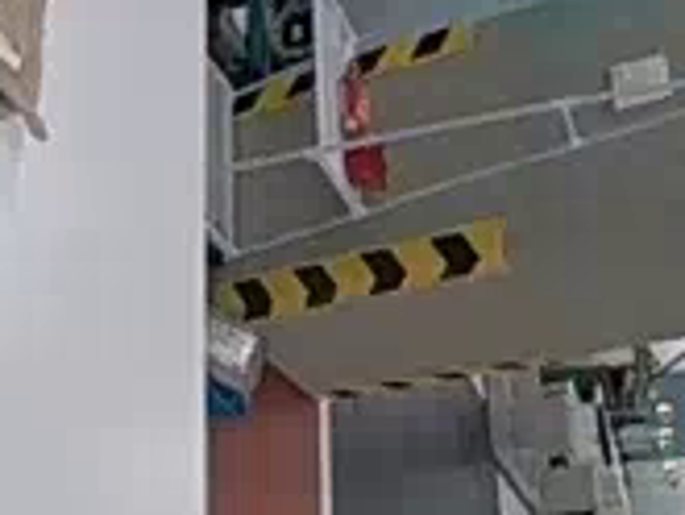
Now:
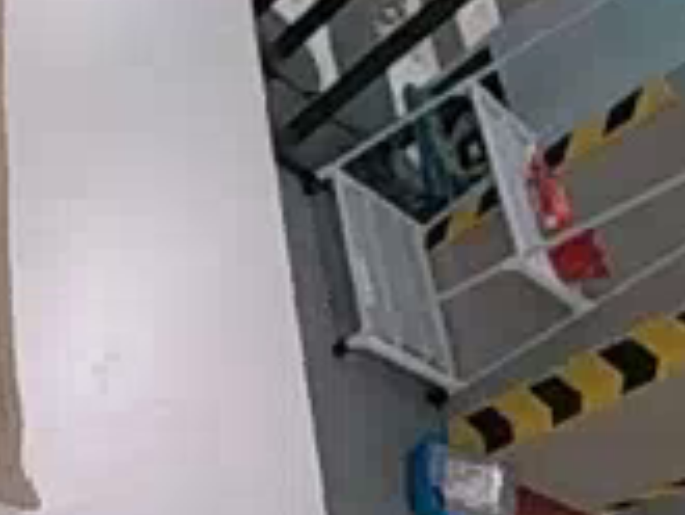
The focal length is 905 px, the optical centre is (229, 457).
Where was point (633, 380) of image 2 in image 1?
[381, 284]
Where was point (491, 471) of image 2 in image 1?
[246, 337]
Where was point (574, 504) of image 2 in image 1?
[302, 384]
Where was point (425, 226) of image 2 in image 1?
[237, 91]
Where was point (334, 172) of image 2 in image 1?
hidden
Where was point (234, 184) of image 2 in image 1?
[180, 28]
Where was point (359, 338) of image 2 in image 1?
hidden
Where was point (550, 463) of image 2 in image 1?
[294, 342]
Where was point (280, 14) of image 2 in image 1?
out of view
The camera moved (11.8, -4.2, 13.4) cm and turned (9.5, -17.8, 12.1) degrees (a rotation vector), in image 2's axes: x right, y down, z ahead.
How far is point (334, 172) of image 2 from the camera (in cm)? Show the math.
Same point in image 1: hidden, so can't triangulate
Depth by eye ~ 235.1 cm
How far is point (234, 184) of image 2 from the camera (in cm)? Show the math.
Same point in image 1: (180, 28)
Lens distortion: small
Corrected for the turn = (180, 28) rotated by (-9.5, 17.8, -12.1) degrees = (388, 184)
Disparity in x = 388 - 234 = 154 px
Pixels from centre = 388 - 229 = 159 px
Depth = (focal length * move right - pixels from centre * move ahead) / disparity = (905 * 11.8 - 159 * 13.4) / 154 = (10679 - 2130.6) / 154 = 8548.4 / 154 = 55.5 cm
